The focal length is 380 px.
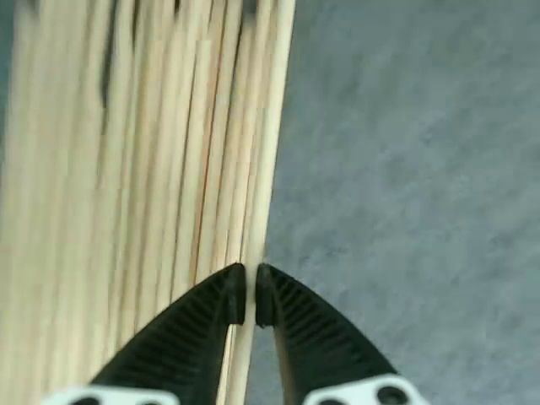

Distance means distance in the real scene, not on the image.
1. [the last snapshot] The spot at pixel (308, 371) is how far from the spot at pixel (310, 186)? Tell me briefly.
That's roughly 3.4 in.
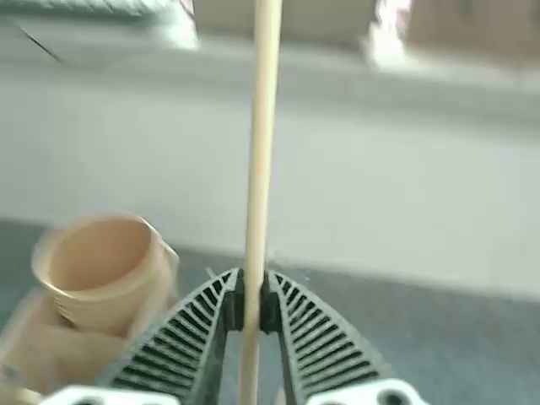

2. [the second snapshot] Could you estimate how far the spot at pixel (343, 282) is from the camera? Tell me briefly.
Around 18.7 in.
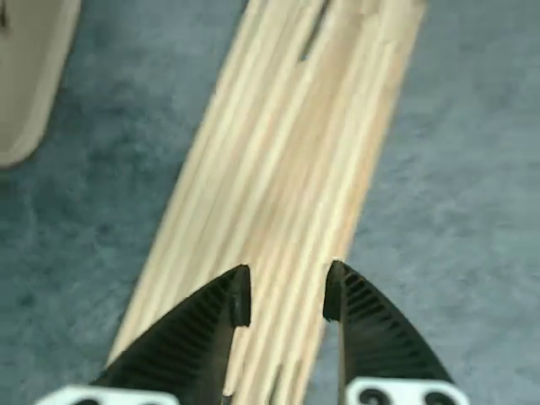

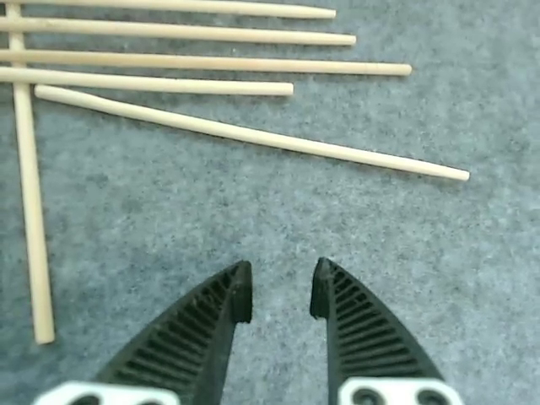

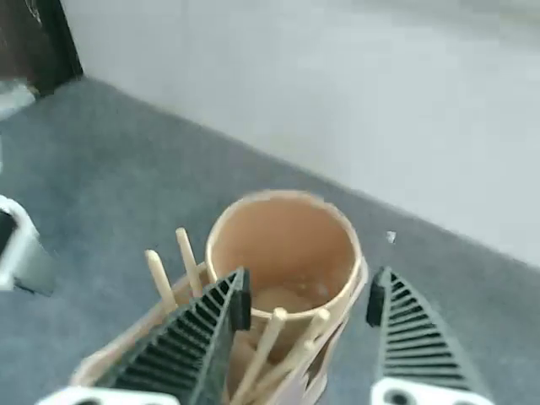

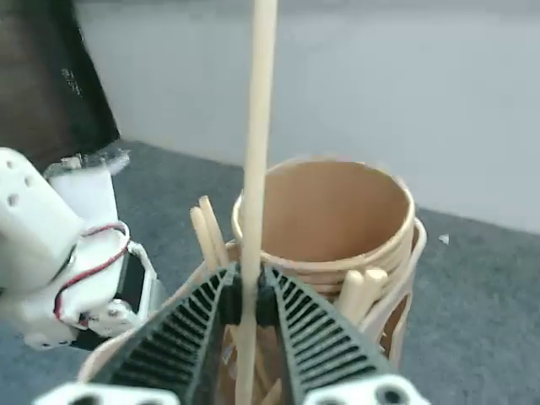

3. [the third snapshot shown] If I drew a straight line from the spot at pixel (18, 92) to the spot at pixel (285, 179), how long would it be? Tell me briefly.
Best guess: 4.6 in.
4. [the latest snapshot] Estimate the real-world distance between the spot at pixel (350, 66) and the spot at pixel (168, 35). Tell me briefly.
My estimate is 10.1 in.
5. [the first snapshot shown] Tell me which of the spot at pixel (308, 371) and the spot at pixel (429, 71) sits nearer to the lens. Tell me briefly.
The spot at pixel (308, 371) is nearer the lens.
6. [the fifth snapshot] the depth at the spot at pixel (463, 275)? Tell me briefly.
Roughly 16.2 in.
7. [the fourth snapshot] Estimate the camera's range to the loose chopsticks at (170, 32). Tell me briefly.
Approximately 6.9 in.
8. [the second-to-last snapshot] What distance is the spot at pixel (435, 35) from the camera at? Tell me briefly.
Roughly 13.1 in.
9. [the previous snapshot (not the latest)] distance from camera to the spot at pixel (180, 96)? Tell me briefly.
Its depth is about 22.0 in.
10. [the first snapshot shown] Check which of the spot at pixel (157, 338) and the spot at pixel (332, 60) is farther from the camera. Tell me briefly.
The spot at pixel (332, 60) sits farther back.
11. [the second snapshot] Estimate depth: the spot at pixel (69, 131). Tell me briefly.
The spot at pixel (69, 131) sits about 18.2 in away.
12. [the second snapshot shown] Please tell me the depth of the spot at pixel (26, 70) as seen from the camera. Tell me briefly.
It's 16.5 in away.
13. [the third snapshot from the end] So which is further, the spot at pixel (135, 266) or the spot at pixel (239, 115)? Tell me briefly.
The spot at pixel (239, 115) is further away.
